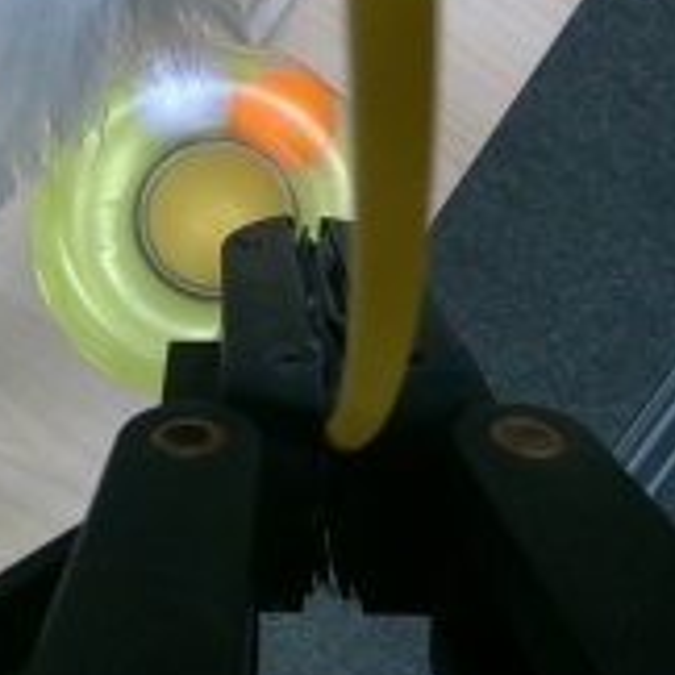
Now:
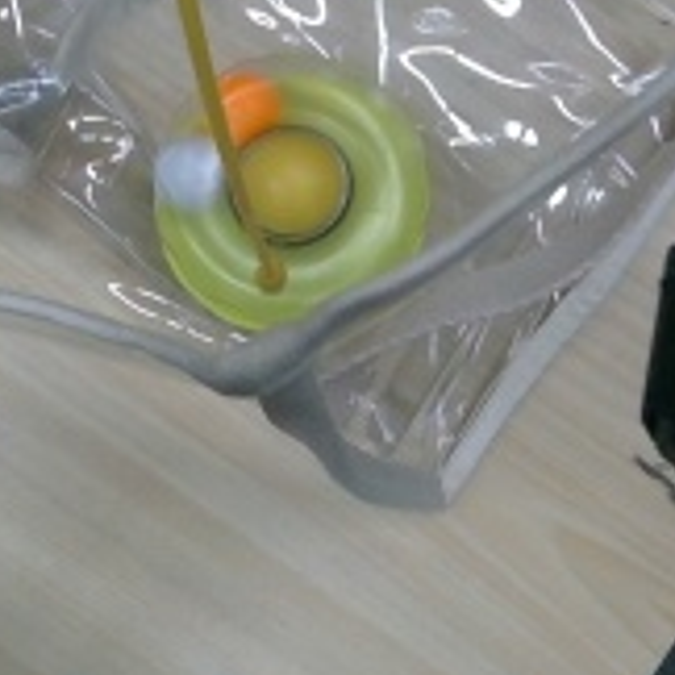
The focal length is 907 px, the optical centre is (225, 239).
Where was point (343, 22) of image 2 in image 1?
out of view
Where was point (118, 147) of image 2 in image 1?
out of view
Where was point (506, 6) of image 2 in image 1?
out of view
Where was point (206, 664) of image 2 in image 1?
out of view
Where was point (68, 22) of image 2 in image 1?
out of view
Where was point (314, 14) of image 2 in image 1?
out of view
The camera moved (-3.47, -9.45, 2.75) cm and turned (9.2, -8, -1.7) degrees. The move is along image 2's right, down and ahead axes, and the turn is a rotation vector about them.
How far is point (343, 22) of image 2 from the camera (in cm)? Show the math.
In image 1: out of view, so can't triangulate
Depth by eye ≈ 33.6 cm
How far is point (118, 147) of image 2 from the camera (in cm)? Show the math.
In image 1: out of view, so can't triangulate
Depth by eye ≈ 33.0 cm
